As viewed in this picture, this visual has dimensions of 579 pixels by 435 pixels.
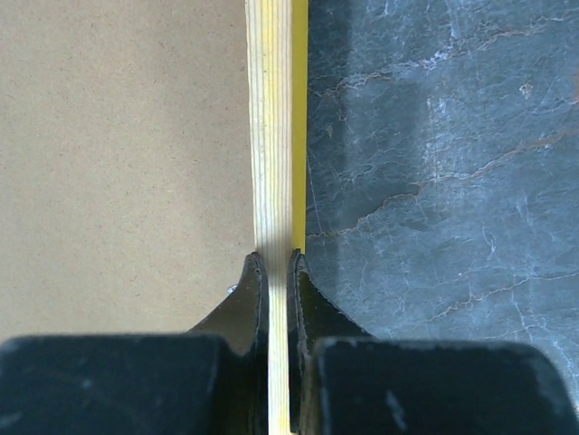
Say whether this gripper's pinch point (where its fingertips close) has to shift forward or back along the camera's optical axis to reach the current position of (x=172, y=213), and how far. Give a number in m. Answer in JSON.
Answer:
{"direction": "forward", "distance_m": 0.038}

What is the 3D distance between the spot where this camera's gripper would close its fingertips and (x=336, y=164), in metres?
0.049

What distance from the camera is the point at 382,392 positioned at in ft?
0.102

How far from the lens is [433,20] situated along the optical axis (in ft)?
0.455

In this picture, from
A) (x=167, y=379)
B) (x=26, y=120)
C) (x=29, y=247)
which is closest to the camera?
(x=167, y=379)

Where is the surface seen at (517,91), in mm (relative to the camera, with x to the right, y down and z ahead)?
(82, -45, 141)

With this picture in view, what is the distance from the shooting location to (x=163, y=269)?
201 mm

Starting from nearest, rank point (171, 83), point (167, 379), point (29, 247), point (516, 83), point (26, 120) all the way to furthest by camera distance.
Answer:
point (167, 379)
point (516, 83)
point (171, 83)
point (26, 120)
point (29, 247)

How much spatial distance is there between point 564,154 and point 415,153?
53 mm

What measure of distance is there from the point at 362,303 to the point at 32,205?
0.591 feet

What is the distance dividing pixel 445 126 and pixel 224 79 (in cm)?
8.9

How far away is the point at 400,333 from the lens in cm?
19.0

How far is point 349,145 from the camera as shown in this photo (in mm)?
162

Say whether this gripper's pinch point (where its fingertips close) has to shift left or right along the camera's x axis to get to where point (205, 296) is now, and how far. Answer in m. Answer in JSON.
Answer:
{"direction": "left", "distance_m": 0.040}

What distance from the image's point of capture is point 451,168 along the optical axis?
156 mm

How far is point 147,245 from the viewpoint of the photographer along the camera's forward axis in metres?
0.197

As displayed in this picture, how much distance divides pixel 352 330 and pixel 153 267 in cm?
14.6

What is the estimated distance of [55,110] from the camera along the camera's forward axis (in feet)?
0.596

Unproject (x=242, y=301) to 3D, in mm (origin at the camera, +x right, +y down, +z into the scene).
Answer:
(-11, 20, 96)

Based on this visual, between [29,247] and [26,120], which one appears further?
[29,247]

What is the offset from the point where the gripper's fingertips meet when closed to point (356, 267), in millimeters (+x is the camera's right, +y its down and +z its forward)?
(35, 6, 33)

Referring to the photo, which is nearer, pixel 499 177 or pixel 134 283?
pixel 499 177

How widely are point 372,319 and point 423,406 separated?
0.547 ft

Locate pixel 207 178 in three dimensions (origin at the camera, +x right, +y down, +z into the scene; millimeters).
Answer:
(-37, -17, 176)

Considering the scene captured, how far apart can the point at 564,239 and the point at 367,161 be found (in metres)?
0.084

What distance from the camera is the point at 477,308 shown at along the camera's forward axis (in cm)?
17.6

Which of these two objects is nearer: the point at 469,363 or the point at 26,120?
the point at 469,363
